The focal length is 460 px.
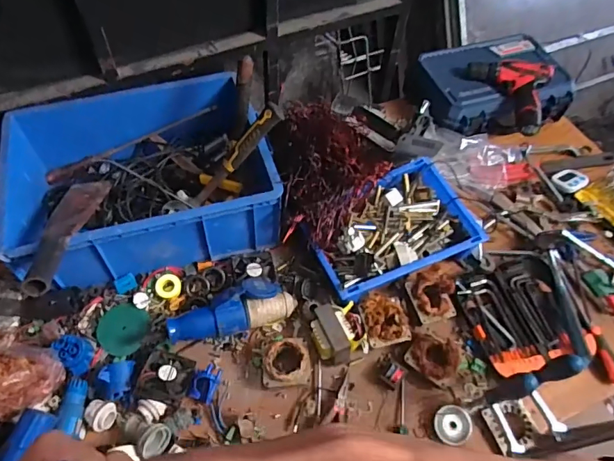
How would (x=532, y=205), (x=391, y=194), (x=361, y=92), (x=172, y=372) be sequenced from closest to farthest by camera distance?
(x=172, y=372) < (x=391, y=194) < (x=532, y=205) < (x=361, y=92)

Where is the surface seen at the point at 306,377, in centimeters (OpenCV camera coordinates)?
(-0.2, 24.7, 76.5)

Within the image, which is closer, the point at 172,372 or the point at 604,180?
the point at 172,372

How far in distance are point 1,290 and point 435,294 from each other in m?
0.81

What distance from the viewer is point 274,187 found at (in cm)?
80.3

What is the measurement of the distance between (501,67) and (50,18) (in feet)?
3.24

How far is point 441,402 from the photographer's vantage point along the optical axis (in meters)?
0.81

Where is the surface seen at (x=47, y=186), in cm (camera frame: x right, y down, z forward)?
(-57.6, -9.8, 97.8)

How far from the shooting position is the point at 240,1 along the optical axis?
3.186 feet

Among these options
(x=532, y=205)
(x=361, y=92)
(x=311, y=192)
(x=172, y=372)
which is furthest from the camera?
(x=361, y=92)

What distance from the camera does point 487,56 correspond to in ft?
3.71

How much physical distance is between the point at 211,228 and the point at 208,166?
24.0cm

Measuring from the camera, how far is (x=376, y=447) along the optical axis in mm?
98

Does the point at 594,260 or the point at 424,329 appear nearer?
the point at 424,329

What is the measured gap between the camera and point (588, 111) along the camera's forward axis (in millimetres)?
2316

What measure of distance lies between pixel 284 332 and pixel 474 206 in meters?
0.51

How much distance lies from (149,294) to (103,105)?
0.44 m

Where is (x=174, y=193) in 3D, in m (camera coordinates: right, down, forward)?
(-0.273, -0.075, 0.919)

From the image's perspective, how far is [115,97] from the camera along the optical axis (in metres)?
0.97

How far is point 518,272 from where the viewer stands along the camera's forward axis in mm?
923

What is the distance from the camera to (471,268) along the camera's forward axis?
939mm

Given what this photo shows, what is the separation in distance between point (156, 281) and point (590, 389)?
0.82m
